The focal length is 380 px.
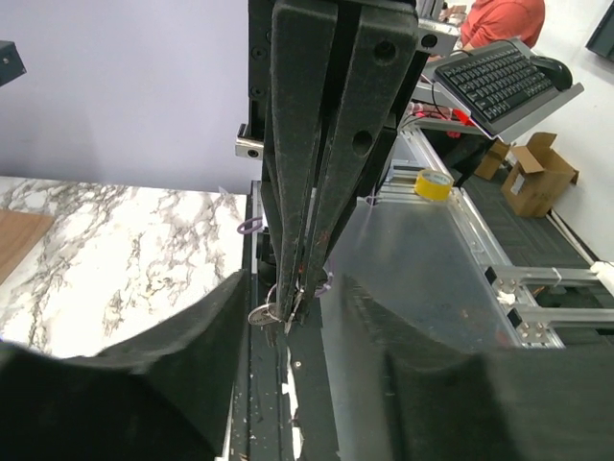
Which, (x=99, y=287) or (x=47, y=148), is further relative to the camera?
(x=47, y=148)

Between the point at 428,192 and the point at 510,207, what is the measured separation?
6.293 feet

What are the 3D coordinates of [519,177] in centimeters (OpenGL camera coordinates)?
(143.2, 39.4, -254.5)

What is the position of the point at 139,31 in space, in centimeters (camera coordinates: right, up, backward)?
(-31.2, 37.3, -68.2)

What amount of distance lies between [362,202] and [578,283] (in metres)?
0.53

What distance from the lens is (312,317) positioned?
672mm

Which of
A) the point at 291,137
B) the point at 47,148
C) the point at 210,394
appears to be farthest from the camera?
the point at 47,148

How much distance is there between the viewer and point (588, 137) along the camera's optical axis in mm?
2306

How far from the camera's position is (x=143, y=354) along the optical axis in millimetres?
70

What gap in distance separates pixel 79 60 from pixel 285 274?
77.5 cm

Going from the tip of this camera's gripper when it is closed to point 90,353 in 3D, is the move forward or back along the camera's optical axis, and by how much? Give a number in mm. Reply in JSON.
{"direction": "forward", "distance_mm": 411}

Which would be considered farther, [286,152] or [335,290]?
[335,290]

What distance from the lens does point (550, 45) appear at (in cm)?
257.1

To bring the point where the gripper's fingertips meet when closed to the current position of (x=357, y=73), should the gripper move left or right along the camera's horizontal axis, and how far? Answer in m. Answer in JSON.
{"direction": "right", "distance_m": 0.023}

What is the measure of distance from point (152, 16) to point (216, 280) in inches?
19.31

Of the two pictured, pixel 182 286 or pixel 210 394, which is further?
pixel 182 286

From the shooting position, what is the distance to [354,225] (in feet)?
2.90

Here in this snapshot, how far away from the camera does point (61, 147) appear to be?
0.82 m

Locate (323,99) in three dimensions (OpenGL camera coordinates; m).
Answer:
(0.005, 0.051, -0.142)

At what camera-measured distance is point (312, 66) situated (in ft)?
0.43

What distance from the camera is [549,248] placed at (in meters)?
2.31

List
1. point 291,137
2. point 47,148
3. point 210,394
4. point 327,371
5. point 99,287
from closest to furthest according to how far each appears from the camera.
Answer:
point 210,394 < point 291,137 < point 327,371 < point 99,287 < point 47,148

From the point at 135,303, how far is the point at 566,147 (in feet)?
9.17

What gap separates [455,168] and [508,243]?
35.69 inches

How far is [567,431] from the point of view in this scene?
0.03 metres

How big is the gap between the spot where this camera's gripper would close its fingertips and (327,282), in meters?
0.59

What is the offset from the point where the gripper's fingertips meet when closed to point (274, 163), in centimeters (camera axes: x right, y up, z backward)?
(-1.0, 5.2, -2.9)
